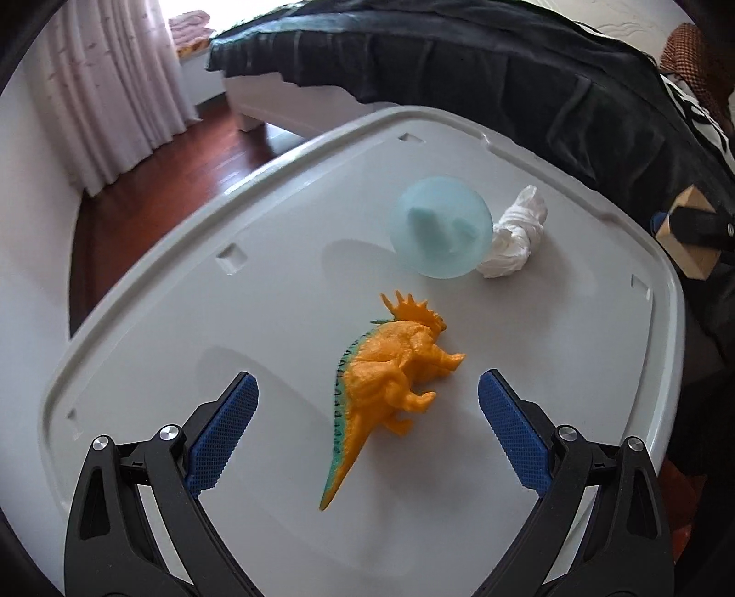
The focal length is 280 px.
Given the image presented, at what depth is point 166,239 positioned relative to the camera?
21.1 cm

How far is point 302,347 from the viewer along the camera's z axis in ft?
0.56

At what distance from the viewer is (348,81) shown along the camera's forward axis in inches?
17.29

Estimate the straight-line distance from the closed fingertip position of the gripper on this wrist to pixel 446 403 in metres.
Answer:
0.05

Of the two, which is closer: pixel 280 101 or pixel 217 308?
pixel 217 308

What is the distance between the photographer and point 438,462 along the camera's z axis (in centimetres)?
13.2

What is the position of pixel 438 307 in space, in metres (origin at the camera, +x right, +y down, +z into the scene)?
(0.046, 0.005, 0.181)

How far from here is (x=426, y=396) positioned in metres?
0.12

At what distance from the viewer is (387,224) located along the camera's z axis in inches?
8.58

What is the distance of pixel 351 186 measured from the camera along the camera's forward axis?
9.55 inches

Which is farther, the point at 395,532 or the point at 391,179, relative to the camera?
the point at 391,179

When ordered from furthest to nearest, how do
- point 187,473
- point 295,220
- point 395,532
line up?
point 295,220 → point 395,532 → point 187,473

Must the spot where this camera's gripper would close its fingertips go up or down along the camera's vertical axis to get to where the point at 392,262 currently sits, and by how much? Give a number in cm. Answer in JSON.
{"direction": "up", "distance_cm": 6.1}

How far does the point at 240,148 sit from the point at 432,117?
3.322ft

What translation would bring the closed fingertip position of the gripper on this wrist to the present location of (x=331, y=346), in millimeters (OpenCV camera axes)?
(-22, -6, 38)

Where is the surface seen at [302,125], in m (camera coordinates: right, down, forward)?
(-0.202, -0.530, 0.729)

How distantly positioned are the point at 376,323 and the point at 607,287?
0.20 metres

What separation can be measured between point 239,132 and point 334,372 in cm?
137.5

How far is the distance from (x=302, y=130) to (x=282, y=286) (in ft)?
2.50

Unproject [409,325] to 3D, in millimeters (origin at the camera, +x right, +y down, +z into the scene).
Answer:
(21, 14, 144)

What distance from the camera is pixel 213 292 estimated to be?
0.19 meters

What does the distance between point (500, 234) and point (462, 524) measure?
0.597 ft

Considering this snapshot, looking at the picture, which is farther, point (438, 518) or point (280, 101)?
point (280, 101)

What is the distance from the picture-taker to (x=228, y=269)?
201mm

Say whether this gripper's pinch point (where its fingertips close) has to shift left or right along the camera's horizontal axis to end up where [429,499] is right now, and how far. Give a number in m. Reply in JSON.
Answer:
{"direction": "right", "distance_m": 0.033}

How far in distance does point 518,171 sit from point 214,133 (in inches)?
58.33

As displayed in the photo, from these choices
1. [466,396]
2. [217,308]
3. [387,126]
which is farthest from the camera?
[387,126]
